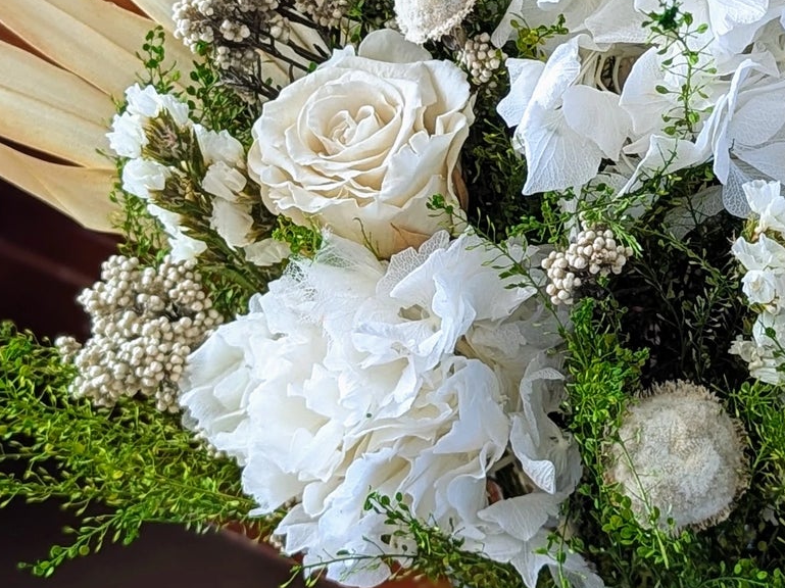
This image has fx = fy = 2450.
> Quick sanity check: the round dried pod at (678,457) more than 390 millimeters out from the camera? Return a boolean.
true
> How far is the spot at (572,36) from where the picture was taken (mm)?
Approximately 633 millimeters.
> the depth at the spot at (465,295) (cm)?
62.0 centimeters.
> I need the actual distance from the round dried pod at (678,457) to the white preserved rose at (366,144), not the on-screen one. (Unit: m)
Roughly 0.112 meters.
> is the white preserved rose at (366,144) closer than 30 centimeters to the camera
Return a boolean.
false
